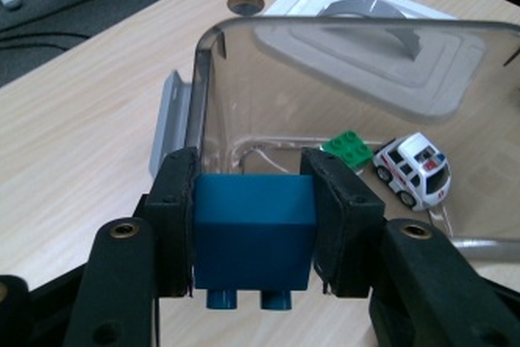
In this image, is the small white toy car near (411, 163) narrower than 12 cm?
Yes.

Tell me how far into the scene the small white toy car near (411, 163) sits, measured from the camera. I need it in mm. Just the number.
277

